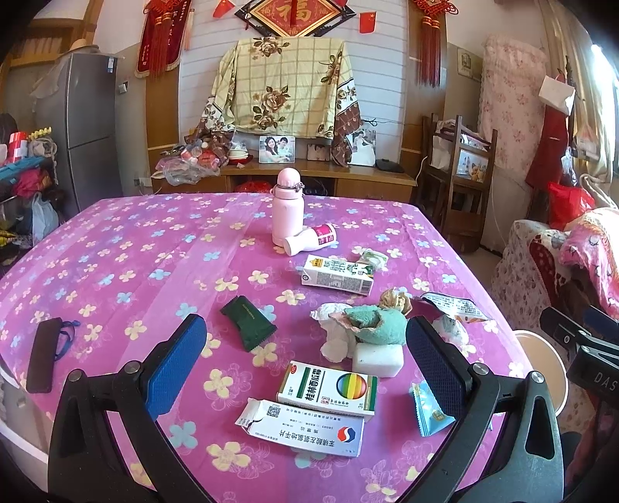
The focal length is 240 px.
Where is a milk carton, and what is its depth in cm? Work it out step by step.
Location: (337, 275)
Edges: (302, 268), (373, 280)
Apparent size = √((373 - 302)² + (280 - 268)²) = 72 px
Actual size ≈ 11.8 cm
Distance from the camera = focal length × actual size / apparent size = 240 × 11.8 / 72 = 39.3 cm
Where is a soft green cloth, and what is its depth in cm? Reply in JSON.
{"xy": [377, 325], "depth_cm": 22.6}
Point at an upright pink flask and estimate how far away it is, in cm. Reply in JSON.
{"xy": [287, 209], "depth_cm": 47.7}
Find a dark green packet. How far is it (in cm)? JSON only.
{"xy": [250, 323], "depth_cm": 30.0}
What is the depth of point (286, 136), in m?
1.516
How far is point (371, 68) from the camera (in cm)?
131.7
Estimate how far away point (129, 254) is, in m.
0.461
